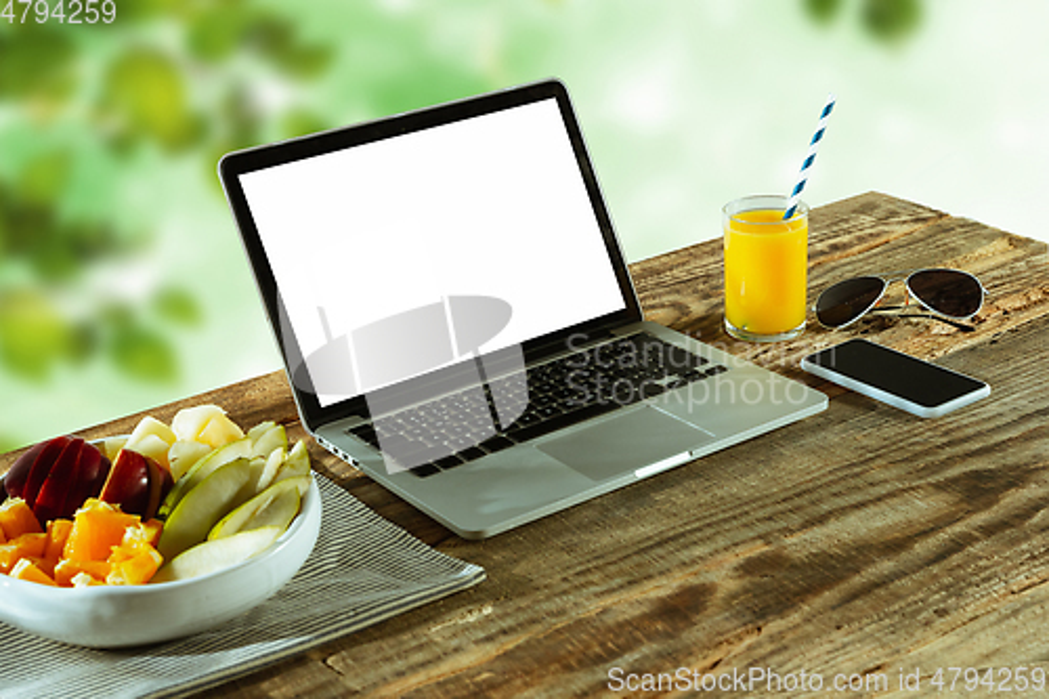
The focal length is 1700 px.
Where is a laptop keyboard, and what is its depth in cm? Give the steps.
Position in the image: (536, 401)
Endpoints: (376, 448), (724, 368)
Size in pixels = sqrt((724 - 376)^2 + (448 - 368)^2) = 357 px
Real size: about 26.3 cm
Distance from the camera = focal length * real size / size in pixels = 1700 * 26.3 / 357 = 125.2 cm
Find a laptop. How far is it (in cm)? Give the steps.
Position in the image: (479, 315)
Endpoints: (236, 152), (705, 454)
Size in pixels = sqrt((705 - 236)^2 + (454 - 152)^2) = 558 px
Real size: about 42.4 cm
Distance from the camera = focal length * real size / size in pixels = 1700 * 42.4 / 558 = 129.2 cm
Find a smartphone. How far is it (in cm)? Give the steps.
Position in the image: (894, 378)
Endpoints: (802, 359), (989, 393)
Size in pixels = sqrt((989 - 802)^2 + (393 - 359)^2) = 190 px
Real size: about 14.0 cm
Distance from the camera = focal length * real size / size in pixels = 1700 * 14.0 / 190 = 125.3 cm
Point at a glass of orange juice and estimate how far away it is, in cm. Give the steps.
Position in the image: (764, 269)
Endpoints: (764, 196), (766, 341)
Size in pixels = sqrt((766 - 764)^2 + (341 - 196)^2) = 145 px
Real size: about 11.5 cm
Distance from the camera = focal length * real size / size in pixels = 1700 * 11.5 / 145 = 134.8 cm
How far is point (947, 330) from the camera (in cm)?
134.7
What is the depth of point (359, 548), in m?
1.098
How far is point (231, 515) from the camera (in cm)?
101.3
